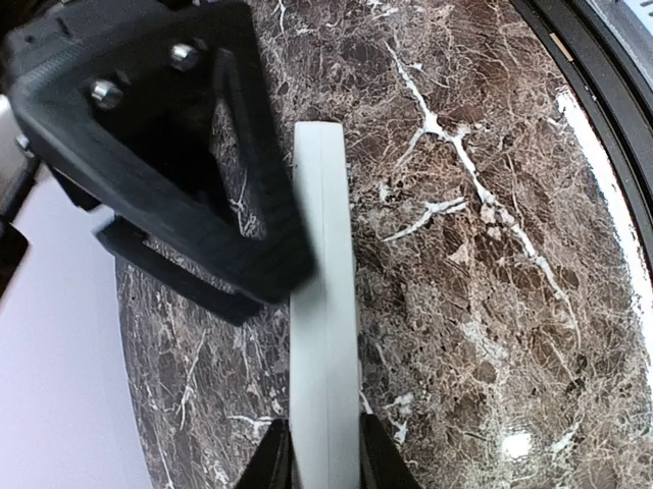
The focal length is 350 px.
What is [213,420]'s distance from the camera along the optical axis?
37.5 cm

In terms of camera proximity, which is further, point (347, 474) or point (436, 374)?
point (436, 374)

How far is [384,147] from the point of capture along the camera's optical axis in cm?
27.5

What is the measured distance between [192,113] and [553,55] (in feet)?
0.827

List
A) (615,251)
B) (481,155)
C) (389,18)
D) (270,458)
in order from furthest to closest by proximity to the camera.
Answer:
1. (389,18)
2. (481,155)
3. (615,251)
4. (270,458)

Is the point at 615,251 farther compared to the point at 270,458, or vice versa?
the point at 615,251

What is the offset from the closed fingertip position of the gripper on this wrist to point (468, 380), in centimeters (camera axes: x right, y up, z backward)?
(10.3, -4.0, -12.5)

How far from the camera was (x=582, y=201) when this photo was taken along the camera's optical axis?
0.182 metres

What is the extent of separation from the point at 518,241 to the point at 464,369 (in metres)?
0.095

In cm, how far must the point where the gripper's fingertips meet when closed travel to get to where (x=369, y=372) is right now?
18.2

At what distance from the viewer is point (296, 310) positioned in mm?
97

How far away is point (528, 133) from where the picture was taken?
206 millimetres

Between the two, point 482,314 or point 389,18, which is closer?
point 482,314

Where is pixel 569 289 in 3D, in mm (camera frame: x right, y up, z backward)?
(162, -28, -184)

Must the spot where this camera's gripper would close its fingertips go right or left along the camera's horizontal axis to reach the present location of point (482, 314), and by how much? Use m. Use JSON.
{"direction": "right", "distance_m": 0.109}

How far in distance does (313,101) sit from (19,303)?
1.871 feet

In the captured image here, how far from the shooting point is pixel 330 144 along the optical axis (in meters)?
0.127

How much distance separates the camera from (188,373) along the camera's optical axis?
0.411 m

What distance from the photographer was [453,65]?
0.243m

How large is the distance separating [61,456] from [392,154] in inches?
26.06

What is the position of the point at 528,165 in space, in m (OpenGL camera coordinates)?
(0.144, 0.055, -0.206)

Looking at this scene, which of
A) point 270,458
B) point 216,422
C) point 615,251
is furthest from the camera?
point 216,422

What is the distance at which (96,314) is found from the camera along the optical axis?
55.3 centimetres

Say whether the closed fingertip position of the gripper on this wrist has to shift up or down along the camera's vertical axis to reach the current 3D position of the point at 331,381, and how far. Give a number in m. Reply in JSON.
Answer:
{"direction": "up", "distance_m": 0.018}

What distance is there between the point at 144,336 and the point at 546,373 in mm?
525

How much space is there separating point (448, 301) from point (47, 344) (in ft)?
2.016

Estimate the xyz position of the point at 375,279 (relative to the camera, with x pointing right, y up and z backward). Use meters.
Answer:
(0.045, -0.026, -0.270)
